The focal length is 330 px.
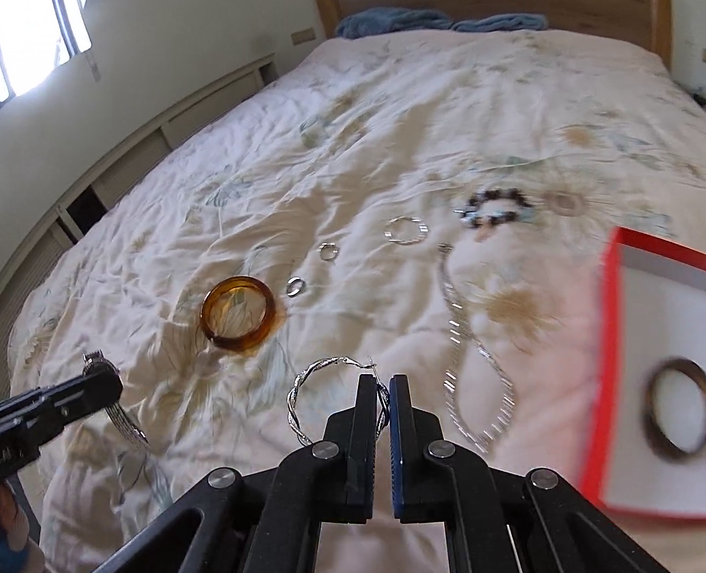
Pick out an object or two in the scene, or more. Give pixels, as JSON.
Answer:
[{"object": "twisted silver hoop", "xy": [315, 395]}, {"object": "dark bangle", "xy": [681, 408]}]

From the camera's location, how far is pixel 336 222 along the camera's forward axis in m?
0.359

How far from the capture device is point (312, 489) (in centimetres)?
6.4

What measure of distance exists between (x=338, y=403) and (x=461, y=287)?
0.437 feet

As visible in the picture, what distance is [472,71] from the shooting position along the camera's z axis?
68.1 cm

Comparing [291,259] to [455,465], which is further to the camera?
[291,259]

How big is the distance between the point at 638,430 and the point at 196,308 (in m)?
0.386

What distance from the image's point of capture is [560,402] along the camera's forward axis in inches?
6.96

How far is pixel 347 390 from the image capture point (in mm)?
231

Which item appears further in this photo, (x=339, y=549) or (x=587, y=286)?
(x=587, y=286)

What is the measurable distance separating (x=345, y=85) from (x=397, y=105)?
0.321 m

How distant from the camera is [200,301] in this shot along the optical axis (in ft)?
1.020

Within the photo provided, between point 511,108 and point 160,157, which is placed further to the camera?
point 160,157

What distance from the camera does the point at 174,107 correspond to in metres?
1.323

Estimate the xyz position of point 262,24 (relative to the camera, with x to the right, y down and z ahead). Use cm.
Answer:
(-62.4, -168.4, 159.1)

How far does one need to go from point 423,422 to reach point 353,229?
10.80 inches

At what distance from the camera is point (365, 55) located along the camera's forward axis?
1096 mm

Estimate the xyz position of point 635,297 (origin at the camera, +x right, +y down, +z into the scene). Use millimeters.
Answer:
(224, 6, 194)
